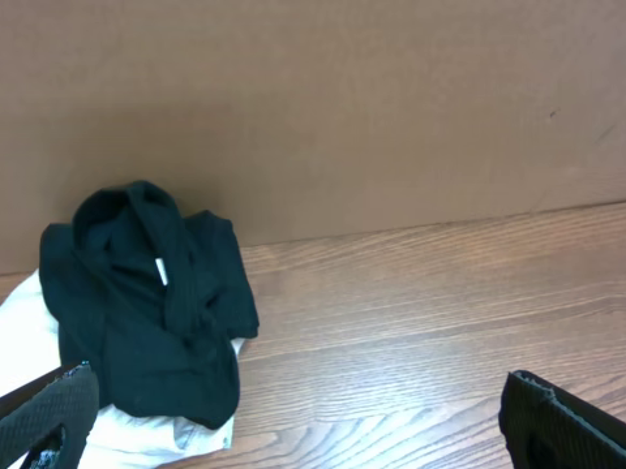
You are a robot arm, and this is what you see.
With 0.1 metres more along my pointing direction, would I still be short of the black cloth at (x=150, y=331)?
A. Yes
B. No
A
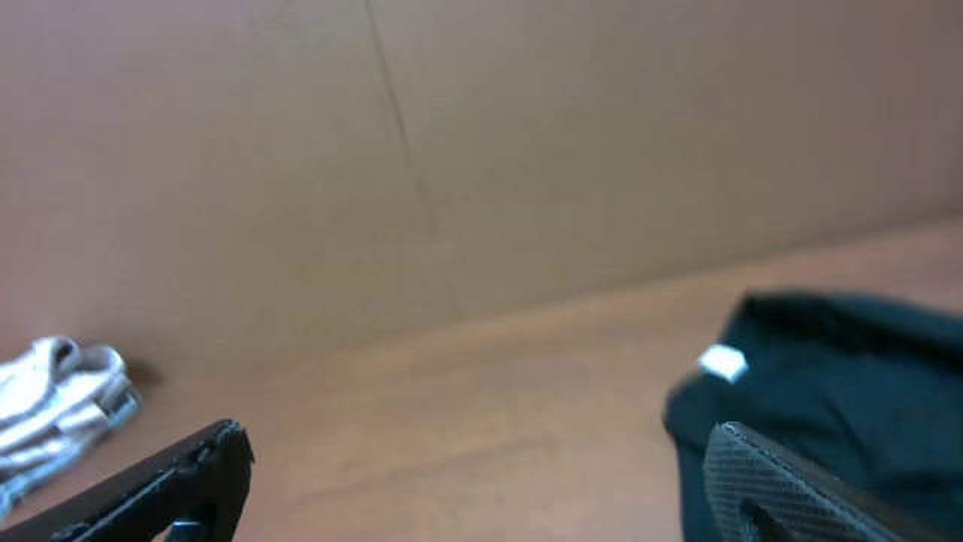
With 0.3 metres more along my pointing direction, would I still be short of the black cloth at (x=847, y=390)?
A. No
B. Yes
A
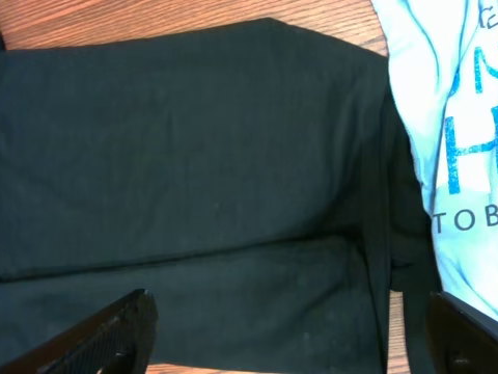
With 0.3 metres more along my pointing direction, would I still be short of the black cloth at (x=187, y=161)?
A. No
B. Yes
A
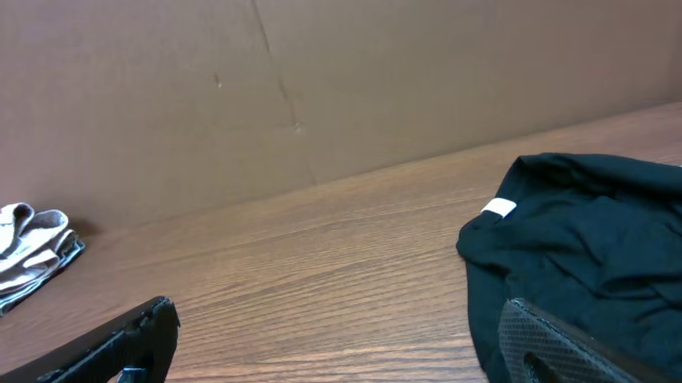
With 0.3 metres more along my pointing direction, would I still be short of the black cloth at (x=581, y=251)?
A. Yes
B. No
B
